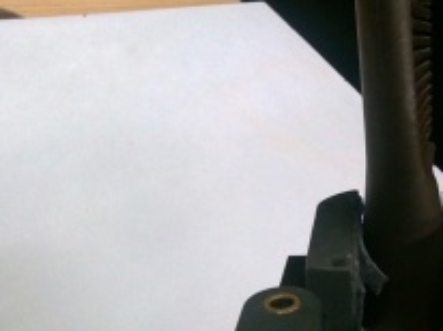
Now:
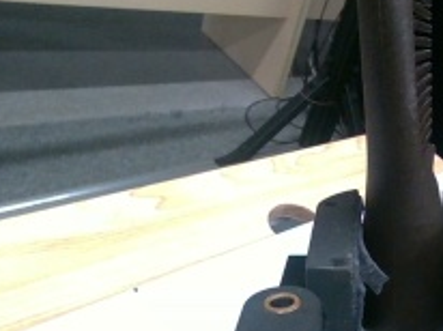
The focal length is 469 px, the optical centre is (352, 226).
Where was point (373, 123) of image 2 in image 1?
on the gripper
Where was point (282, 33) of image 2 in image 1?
out of view
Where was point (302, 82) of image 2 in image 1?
out of view
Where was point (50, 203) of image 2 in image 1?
out of view
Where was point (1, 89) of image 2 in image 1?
out of view
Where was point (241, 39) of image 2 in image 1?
out of view
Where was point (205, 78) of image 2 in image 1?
out of view
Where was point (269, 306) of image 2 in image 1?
on the gripper
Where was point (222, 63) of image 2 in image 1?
out of view
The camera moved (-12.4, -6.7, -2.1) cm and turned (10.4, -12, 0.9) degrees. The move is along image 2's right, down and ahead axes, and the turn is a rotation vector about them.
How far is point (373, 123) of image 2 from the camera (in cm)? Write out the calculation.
Match in image 1: it moves with the camera, so can't triangulate
Estimated depth ≈ 9.0 cm
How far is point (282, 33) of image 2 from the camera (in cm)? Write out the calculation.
Match in image 1: out of view, so can't triangulate
Estimated depth ≈ 176.9 cm
